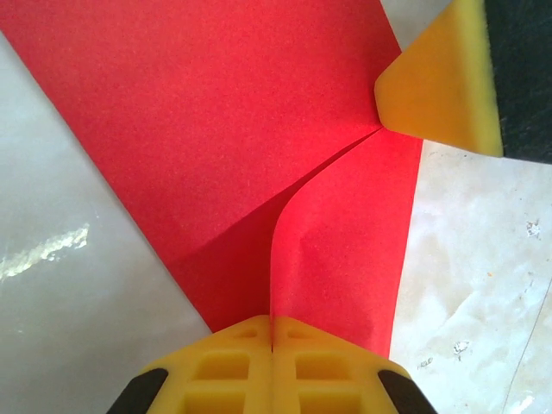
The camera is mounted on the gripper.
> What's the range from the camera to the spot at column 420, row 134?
0.086 meters
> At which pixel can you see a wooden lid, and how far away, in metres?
wooden lid not visible
